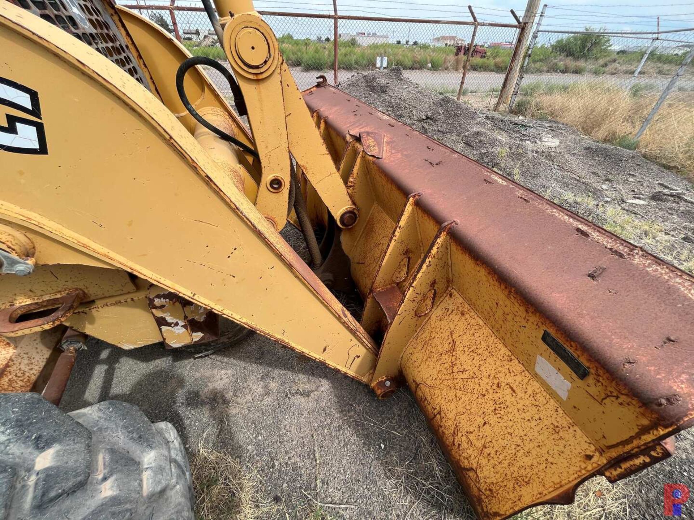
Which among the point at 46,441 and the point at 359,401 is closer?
the point at 46,441

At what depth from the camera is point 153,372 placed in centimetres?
215

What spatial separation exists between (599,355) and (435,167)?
3.89 feet

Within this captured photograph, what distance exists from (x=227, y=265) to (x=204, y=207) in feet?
0.77

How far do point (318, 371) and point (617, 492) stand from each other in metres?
1.70

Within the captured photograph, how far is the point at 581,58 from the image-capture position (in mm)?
18203

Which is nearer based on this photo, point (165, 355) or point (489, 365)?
point (489, 365)

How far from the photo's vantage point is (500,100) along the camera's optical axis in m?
8.37

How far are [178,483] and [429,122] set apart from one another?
18.4 ft

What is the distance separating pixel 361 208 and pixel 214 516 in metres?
1.90

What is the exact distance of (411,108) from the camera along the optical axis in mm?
5562

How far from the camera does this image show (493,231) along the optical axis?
1214 mm

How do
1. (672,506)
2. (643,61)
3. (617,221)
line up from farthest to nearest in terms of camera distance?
(643,61) > (617,221) > (672,506)

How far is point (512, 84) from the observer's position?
8234 mm

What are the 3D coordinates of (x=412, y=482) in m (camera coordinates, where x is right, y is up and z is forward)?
(0.34, -1.16, 1.67)

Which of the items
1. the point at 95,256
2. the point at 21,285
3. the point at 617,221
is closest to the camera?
the point at 95,256

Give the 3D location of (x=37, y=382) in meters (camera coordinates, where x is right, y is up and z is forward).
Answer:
(-1.23, -0.49, 1.28)

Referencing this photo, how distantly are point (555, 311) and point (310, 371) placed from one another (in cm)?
162

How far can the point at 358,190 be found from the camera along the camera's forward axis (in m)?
2.19

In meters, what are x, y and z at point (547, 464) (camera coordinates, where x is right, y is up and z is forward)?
(0.66, -0.67, 1.05)

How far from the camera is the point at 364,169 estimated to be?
2.12 metres

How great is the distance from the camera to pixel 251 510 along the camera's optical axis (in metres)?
1.59
